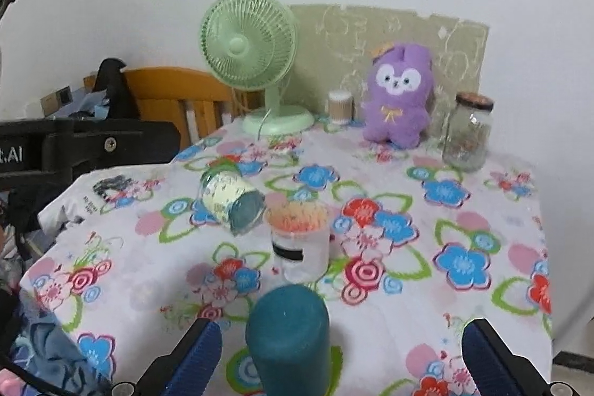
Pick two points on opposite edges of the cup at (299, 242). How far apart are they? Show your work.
Physical size ~ 6.3 cm
Endpoints: (272, 248), (330, 236)
Size in the image = sqrt((330 - 272)**2 + (248 - 236)**2) = 59 px
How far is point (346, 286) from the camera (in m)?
0.367
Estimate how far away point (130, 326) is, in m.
0.303
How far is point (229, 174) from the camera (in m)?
0.424
